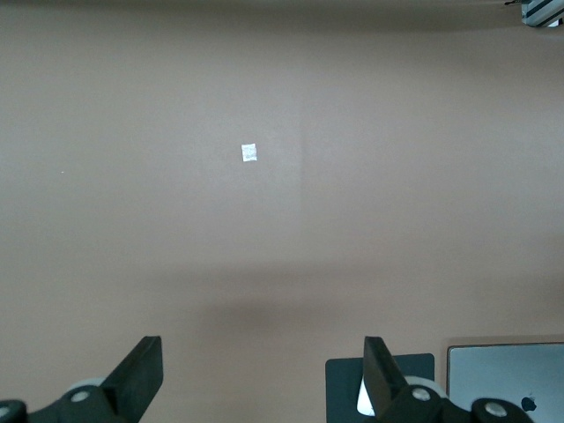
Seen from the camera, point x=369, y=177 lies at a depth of 61.5 centimeters.
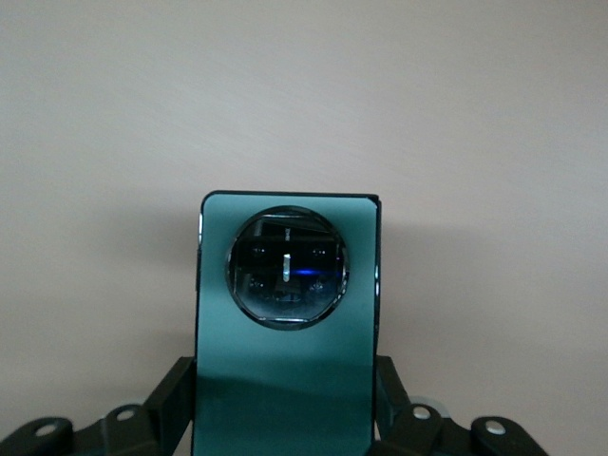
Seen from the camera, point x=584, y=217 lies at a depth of 22.5 centimeters.
